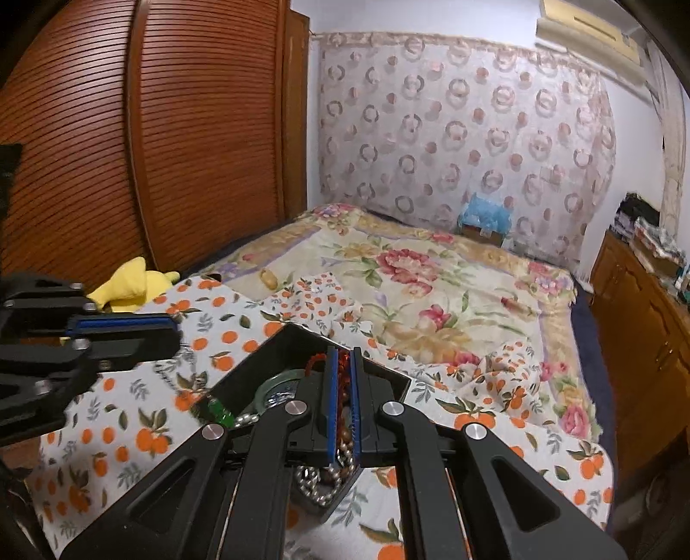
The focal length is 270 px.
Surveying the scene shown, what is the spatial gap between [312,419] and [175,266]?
39.32 inches

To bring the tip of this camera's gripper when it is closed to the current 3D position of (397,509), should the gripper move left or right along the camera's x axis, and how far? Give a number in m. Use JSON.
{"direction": "right", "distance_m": 0.041}

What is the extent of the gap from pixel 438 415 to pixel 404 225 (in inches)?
48.15

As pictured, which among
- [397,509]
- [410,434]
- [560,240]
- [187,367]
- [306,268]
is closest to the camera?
[410,434]

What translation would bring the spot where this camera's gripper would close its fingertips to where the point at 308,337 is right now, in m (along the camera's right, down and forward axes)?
(-0.033, 0.007, 0.112)

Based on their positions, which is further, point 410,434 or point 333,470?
point 333,470

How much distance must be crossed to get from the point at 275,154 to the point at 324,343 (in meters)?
1.180

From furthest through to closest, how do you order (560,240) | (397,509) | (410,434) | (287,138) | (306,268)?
(560,240), (287,138), (306,268), (397,509), (410,434)

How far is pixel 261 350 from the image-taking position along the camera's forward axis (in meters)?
0.226

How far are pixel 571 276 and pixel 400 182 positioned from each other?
4.512ft

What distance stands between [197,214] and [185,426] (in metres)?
0.887

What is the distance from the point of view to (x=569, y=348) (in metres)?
0.631

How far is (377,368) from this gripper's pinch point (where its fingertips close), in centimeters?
9.1

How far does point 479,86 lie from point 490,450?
79.84 inches

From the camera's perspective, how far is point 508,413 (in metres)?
0.386

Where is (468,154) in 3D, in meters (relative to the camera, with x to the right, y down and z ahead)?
(0.874, -0.953, 1.527)

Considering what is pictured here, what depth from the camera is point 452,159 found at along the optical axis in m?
1.607

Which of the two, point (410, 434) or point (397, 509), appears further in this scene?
point (397, 509)

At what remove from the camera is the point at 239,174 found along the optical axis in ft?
3.240

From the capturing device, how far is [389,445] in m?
0.068

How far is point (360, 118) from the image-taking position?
1734 millimetres

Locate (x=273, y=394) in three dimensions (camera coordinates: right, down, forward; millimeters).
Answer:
(-64, 96, 226)

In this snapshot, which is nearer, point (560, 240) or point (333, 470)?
point (333, 470)

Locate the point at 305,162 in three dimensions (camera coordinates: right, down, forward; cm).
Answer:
(-32.6, -108.8, 206.0)

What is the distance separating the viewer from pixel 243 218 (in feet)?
3.612

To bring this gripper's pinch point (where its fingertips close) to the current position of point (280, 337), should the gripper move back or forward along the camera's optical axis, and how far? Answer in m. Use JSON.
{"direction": "forward", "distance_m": 0.115}

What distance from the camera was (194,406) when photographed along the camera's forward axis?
17.0 centimetres
